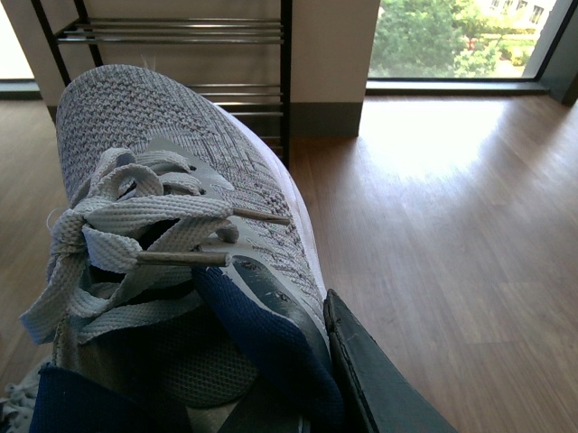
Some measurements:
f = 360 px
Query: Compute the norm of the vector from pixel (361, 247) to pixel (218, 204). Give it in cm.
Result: Around 72 cm.
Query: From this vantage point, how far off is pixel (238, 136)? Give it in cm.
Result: Around 15 cm.
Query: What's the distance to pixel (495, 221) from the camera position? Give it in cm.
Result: Around 87 cm.
